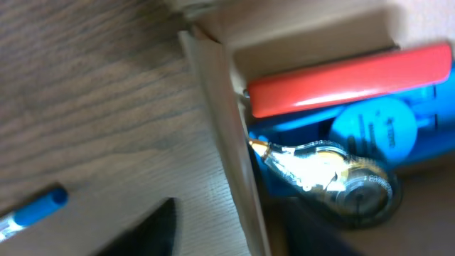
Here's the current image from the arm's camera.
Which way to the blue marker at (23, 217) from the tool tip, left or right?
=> Left.
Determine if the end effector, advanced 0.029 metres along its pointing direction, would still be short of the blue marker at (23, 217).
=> Yes.
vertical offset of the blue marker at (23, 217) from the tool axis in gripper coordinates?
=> 0.069 metres down.
